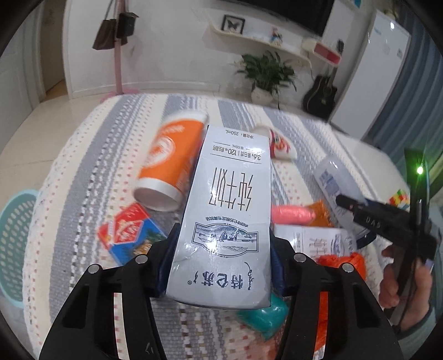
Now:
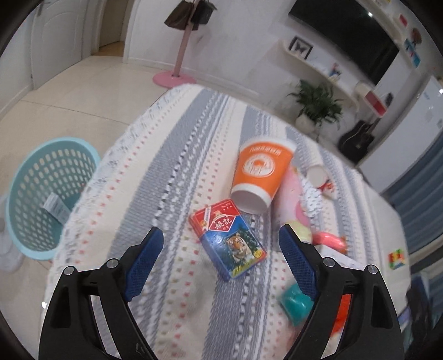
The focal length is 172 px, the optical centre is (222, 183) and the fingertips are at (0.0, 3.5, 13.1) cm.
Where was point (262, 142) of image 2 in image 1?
[167, 123]
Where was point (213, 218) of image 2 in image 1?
[117, 229]
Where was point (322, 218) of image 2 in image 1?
[283, 186]
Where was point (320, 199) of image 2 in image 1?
[273, 165]
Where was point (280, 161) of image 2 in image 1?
[185, 137]
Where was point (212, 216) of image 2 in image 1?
[116, 228]
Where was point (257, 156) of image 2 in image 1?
[156, 143]
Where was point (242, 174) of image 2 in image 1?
[142, 170]
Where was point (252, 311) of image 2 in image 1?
[198, 329]
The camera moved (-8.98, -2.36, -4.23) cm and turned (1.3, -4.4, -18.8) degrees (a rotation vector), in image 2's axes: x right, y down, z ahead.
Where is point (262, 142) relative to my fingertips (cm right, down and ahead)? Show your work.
In image 1: (167, 123)
Lens distortion: too large to triangulate
Depth ≈ 24.7 cm
Right of the camera ≈ 6.1 cm
Down from the camera ≈ -6.1 cm
Offset = (right, down, depth) - fingertips = (6.1, -6.1, 24.7) - (0.0, 3.5, 13.1) = (6.1, -9.6, 11.6) cm
If I closed now, would that point be between the fingertips? no
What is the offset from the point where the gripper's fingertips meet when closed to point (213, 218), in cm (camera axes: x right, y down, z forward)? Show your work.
In image 1: (117, 229)
Lens distortion: too large to triangulate
Depth ≈ 18.9 cm
Right of the camera = (x - centre x) · depth / focal length = (213 - 222) · 18.9 / 172 = -1.0 cm
Down from the camera = (y - centre y) · depth / focal length = (218 - 183) · 18.9 / 172 = 3.8 cm
Offset = (right, down, depth) - fingertips = (-1.0, 3.8, 18.9) - (0.0, 3.5, 13.1) = (-1.0, 0.3, 5.8) cm
If I closed now, would that point be between the fingertips? no
